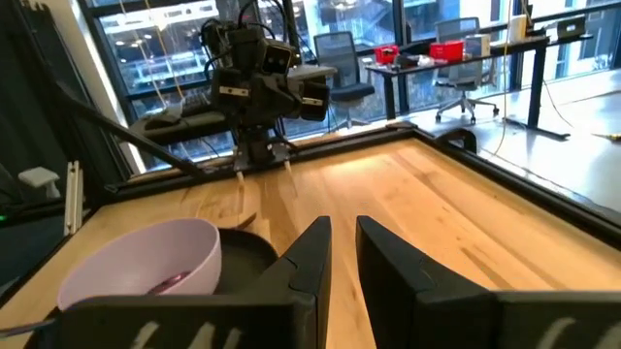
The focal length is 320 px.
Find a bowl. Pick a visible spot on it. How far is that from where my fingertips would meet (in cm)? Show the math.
Where the fingertips would meet: pixel (346, 228), depth: about 10.9 cm
Bowl: pixel (162, 260), depth: about 37.4 cm
Forward = object depth - fingertip depth = 37.4 - 10.9 = 26.5 cm
Right of the fingertips: about -19.5 cm
Down from the fingertips: about 8.4 cm
Distance = sqrt(forward^2 + right^2 + down^2) = sqrt(26.5^2 + (-19.5)^2 + 8.4^2) = 34.0 cm
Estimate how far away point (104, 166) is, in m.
0.693
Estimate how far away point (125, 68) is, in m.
3.420
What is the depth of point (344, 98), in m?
3.371
